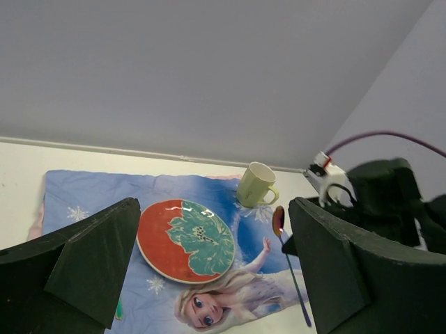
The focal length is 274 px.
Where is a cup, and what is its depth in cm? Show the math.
Pixel: (256, 184)
Endpoints: (252, 162), (259, 204)
Size in the image = sqrt((259 - 252)^2 + (204 - 162)^2) = 43 px
Physical size ≈ 11.8 cm
Distance from the camera = focal length * physical size / size in the image = 274 * 11.8 / 43 = 75.2 cm
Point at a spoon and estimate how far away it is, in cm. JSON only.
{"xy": [279, 221], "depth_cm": 51.0}
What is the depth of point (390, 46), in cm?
84.3
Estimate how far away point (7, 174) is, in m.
0.54
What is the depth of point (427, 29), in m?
0.79
